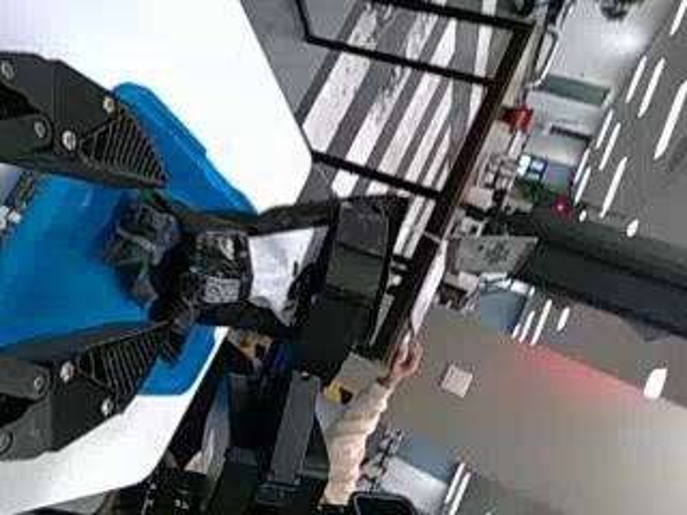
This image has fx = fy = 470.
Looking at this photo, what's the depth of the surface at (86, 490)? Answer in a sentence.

In camera coordinates, the surface at (86, 490) has a depth of 56 centimetres.

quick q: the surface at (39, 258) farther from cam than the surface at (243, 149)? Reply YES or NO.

NO

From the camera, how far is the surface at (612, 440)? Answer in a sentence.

The surface at (612, 440) lies at roughly 214 centimetres from the camera.

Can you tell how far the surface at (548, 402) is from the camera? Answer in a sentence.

In this image, the depth of the surface at (548, 402) is roughly 227 centimetres.

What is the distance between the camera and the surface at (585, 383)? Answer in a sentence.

The camera sees the surface at (585, 383) at a depth of 227 centimetres.

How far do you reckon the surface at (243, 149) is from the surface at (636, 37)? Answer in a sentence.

From the surface at (243, 149) to the surface at (636, 37) it is 975 centimetres.

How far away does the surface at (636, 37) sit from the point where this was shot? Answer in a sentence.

The surface at (636, 37) lies at roughly 809 centimetres from the camera.

